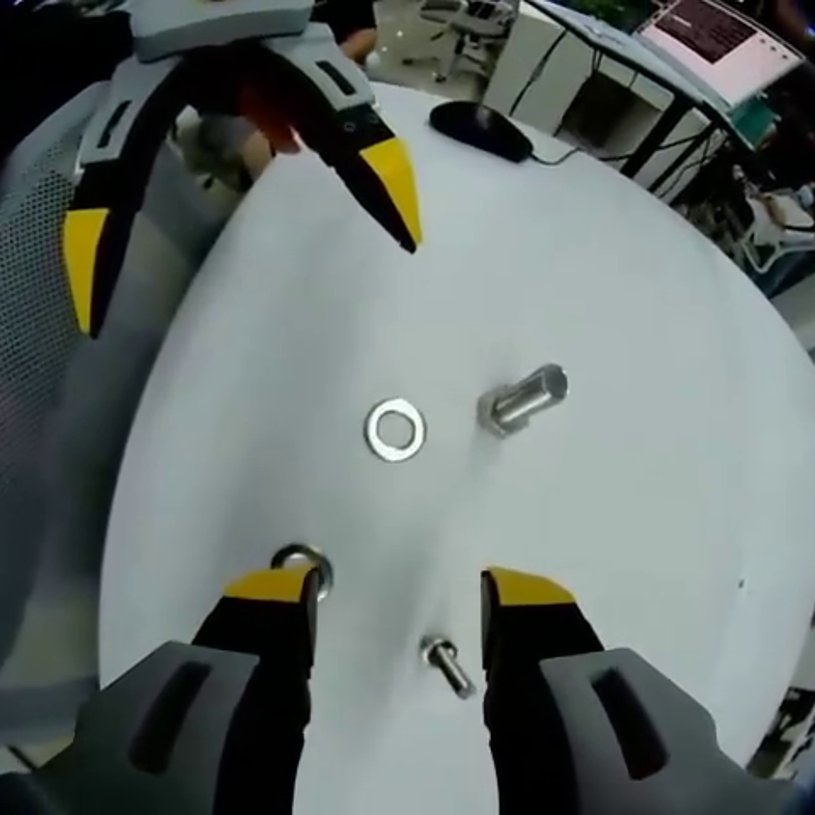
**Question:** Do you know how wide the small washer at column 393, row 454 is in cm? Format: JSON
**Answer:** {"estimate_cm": 3.5}

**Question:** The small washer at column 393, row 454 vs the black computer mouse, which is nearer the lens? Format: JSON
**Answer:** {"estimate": "small washer"}

